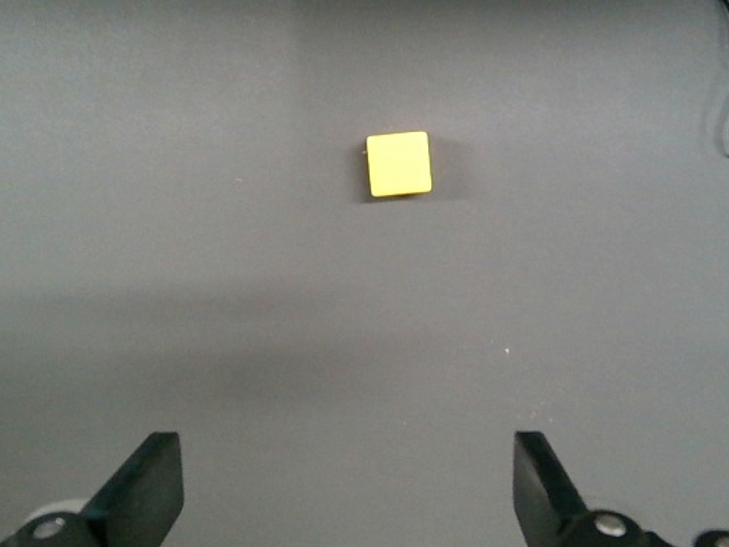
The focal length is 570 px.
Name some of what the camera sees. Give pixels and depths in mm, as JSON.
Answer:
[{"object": "block", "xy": [398, 163], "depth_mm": 469}]

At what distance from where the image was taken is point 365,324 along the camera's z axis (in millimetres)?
549

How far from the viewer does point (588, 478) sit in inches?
22.74

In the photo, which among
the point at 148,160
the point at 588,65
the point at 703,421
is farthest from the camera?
the point at 703,421

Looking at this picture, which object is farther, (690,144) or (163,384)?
(163,384)

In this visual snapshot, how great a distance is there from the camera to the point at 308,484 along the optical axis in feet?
1.932

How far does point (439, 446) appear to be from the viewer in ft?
1.886

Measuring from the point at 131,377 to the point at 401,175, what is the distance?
0.336 metres

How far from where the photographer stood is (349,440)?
577 millimetres

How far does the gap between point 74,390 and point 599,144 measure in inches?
22.03

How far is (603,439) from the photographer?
567 mm

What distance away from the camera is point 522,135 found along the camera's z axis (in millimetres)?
505

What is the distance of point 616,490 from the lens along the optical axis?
580 mm

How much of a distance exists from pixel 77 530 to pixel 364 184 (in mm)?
435

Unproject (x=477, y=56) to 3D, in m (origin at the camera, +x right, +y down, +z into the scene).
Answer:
(0.100, -0.192, 0.492)

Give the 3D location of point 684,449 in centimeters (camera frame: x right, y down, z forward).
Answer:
(32.1, 17.7, 56.7)

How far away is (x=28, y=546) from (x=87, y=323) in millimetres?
501
